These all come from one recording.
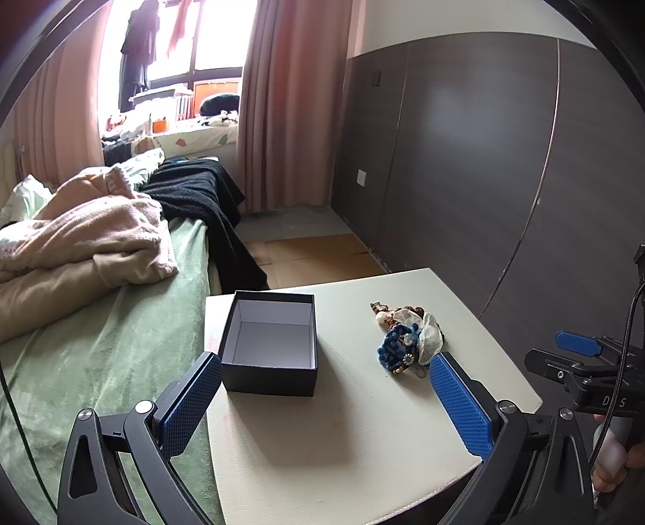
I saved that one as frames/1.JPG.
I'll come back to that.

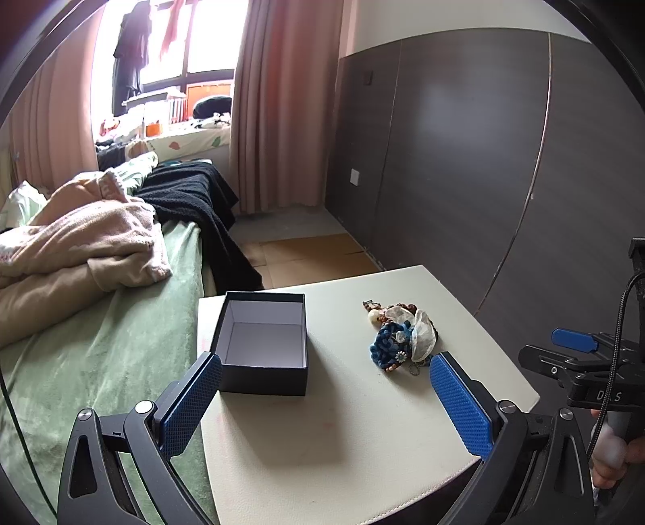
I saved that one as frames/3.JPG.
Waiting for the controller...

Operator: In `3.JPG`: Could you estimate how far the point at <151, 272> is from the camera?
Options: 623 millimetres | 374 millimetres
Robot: 374 millimetres
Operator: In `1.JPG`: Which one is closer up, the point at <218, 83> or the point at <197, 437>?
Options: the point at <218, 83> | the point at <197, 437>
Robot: the point at <197, 437>
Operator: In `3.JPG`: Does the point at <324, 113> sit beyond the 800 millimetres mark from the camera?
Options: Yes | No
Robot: Yes
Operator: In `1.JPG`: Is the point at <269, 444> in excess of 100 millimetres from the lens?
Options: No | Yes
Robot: Yes
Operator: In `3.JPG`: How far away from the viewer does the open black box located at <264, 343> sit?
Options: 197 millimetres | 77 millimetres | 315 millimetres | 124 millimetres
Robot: 315 millimetres
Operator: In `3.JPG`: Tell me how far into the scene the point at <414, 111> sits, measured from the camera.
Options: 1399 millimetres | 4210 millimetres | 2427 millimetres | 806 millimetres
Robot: 806 millimetres
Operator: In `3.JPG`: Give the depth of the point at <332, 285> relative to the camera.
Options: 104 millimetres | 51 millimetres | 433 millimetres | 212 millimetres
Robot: 433 millimetres
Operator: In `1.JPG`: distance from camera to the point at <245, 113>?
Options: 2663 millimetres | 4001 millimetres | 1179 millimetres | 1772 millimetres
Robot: 1179 millimetres
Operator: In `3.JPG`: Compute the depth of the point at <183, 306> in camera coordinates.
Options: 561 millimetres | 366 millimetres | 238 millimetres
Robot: 366 millimetres
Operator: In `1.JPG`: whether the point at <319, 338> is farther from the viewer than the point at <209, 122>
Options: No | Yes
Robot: No
